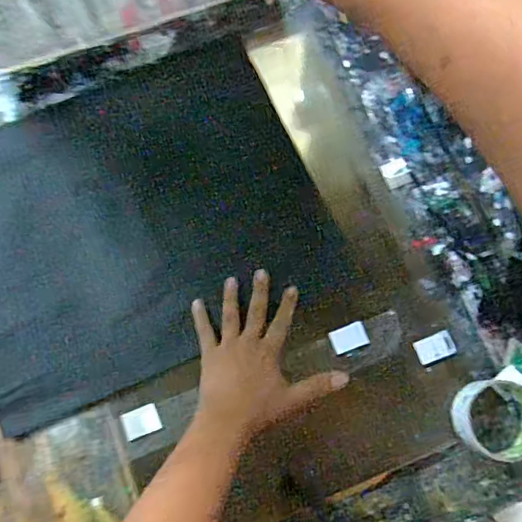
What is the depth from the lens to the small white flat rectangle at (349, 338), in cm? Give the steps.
Edges: (331, 345), (366, 331)
True span across the view ≈ 4.5 cm
Span in the image = √((366 - 331)² + (345 - 331)²) = 38 px
Focal length ≈ 520 px
Depth = focal length × true span / span in the image = 520 × 4.5 / 38 = 61.6 cm
